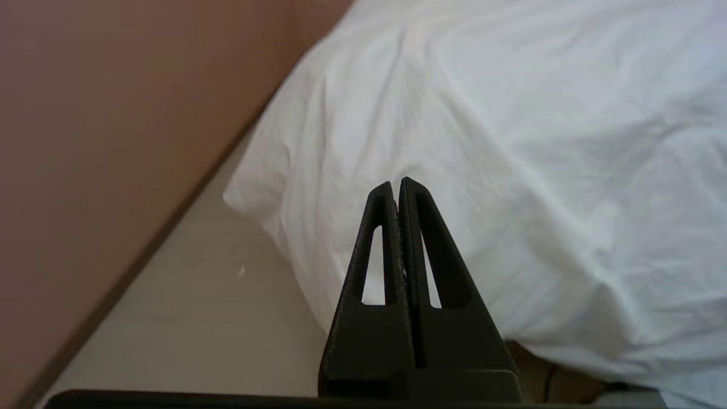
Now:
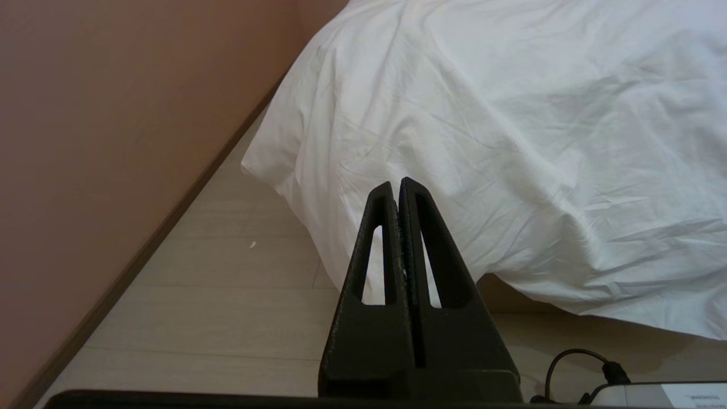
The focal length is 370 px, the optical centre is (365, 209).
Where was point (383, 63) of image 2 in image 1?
[382, 97]
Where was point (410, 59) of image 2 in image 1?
[413, 94]
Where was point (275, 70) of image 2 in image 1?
[271, 82]
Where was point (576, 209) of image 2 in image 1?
[612, 275]
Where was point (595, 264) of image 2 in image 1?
[633, 337]
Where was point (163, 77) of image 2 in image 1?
[149, 92]
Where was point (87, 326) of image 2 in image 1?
[57, 366]
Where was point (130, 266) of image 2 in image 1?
[109, 295]
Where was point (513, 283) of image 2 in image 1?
[531, 348]
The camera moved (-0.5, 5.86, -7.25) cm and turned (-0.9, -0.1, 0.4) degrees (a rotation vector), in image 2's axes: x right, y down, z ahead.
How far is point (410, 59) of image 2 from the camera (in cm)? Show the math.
In image 1: (413, 94)
Lens distortion: small
Without the rotation = (413, 94) rotated by (0.9, 0.1, -0.4) degrees = (413, 87)
Disparity in y = 87 − 59 = 28 px
Pixels from centre = 87 − 209 = -122 px
Depth = (focal length × move down − pixels from centre × move ahead) ÷ disparity = (370 × 5.86 − (-122) × (-7.25)) ÷ 28 = (2168.2 − 884.5) ÷ 28 = 1283.7 ÷ 28 = 45.8 cm
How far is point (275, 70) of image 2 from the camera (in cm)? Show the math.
In image 1: (271, 82)
Lens distortion: small
Without the rotation = (271, 82) rotated by (0.9, 0.1, -0.4) degrees = (270, 76)
Disparity in y = 76 − 70 = 6 px, too small to triangulate
Estimated depth ≈ 208.4 cm
